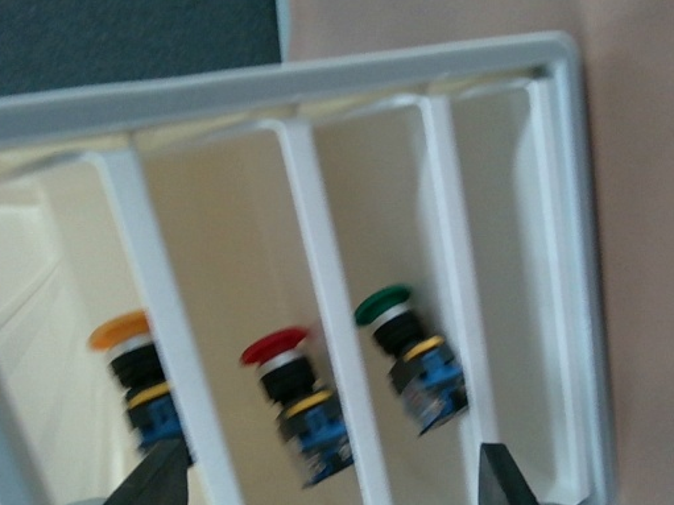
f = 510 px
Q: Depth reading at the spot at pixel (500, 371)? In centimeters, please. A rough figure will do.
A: 33 cm
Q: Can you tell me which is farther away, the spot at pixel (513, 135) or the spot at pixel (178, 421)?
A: the spot at pixel (513, 135)
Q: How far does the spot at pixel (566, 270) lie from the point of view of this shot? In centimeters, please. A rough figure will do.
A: 27 cm
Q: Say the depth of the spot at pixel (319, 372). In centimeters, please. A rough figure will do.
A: 26 cm
